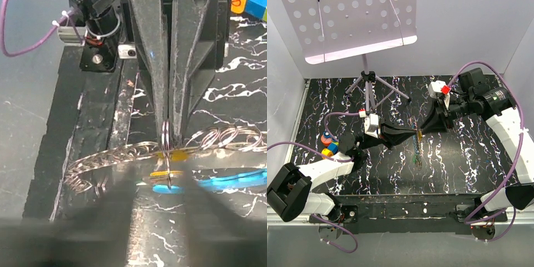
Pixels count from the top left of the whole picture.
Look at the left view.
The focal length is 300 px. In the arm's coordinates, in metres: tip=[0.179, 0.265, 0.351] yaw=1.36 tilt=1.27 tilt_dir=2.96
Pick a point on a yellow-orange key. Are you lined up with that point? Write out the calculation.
Yellow-orange key: pixel (178, 154)
Spot straight below the gripper: (183, 228)
Error right in the image: about 0.009 m
Error up in the image: about 0.011 m
Image right, in the arm's axes = (cos(yaw), sin(yaw)) = (cos(1.36), sin(1.36)) = (0.209, 0.978)
Image up, in the arm's axes = (-sin(yaw), cos(yaw)) = (-0.978, 0.209)
Move = error right * image right + error up * image up = 0.009 * (0.209, 0.978) + 0.011 * (-0.978, 0.209) = (-0.009, 0.011) m
Target = tip + move = (0.179, 0.265) + (-0.009, 0.011) = (0.170, 0.276) m
Distance to move = sqrt((-0.009)^2 + 0.011^2) = 0.014 m
Lined up (within 0.02 m)? 0.014 < 0.02, so yes
